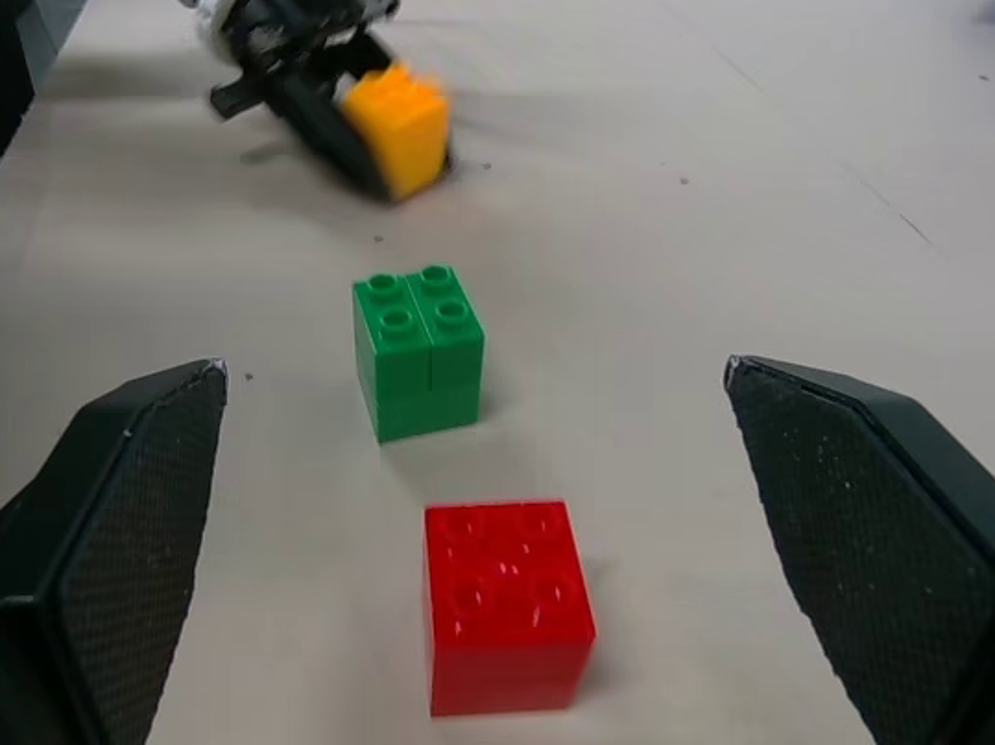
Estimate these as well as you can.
**Question:** Looking at the picture, what's the actual width of the red cube in inches? Reply in plain English.
**Answer:** roughly 1.2in

**Question:** Find the depth of the red cube. Give it in inches. Reply in plain English.
**Answer:** 5.4in or so.

